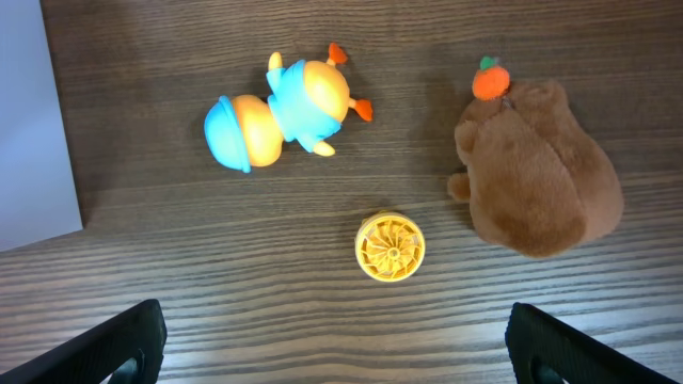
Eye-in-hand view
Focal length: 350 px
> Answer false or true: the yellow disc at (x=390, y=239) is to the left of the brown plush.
True.
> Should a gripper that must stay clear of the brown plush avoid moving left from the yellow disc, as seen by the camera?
No.
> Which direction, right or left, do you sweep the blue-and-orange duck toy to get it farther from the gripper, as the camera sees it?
Left.
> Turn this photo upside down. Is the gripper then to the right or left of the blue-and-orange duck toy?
Left.
